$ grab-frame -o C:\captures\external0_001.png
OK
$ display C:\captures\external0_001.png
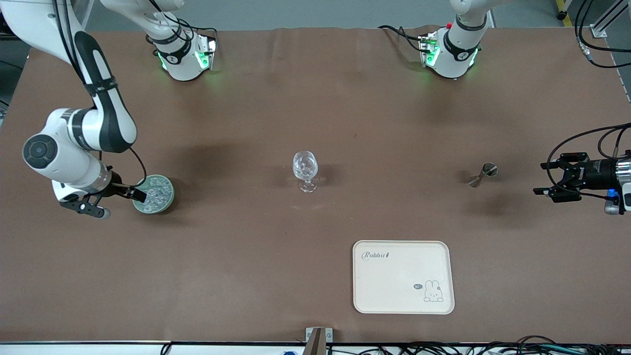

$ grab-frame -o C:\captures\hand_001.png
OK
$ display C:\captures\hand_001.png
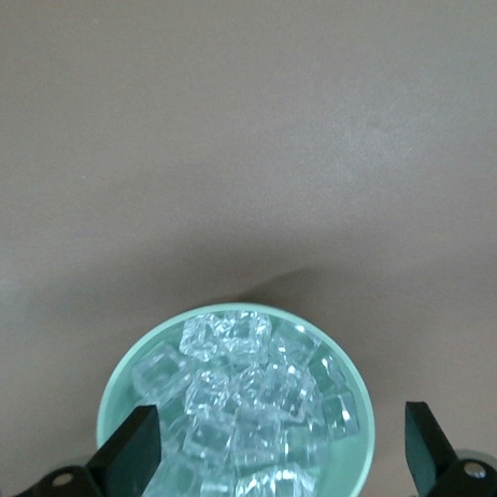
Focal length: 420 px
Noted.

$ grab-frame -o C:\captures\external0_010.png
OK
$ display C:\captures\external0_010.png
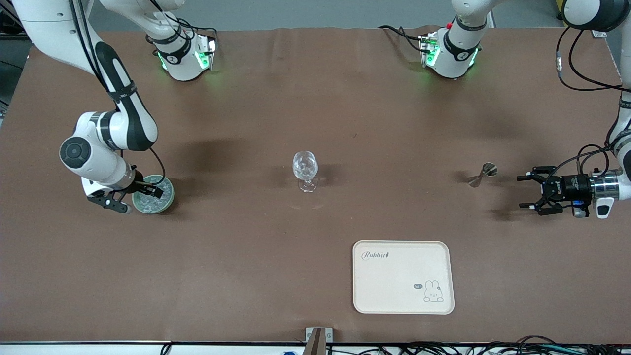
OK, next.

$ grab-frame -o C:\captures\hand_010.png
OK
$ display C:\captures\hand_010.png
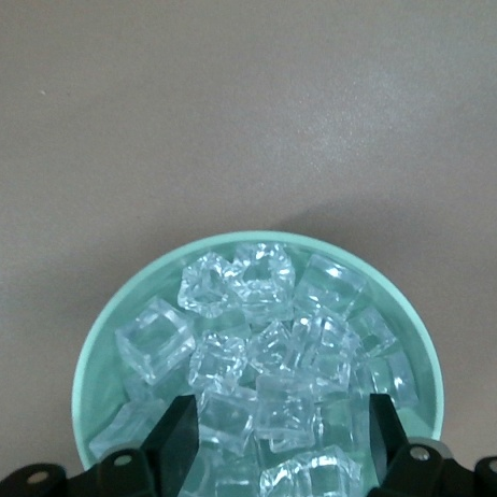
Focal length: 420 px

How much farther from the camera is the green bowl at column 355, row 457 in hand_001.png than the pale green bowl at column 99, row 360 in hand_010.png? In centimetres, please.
5.6 centimeters
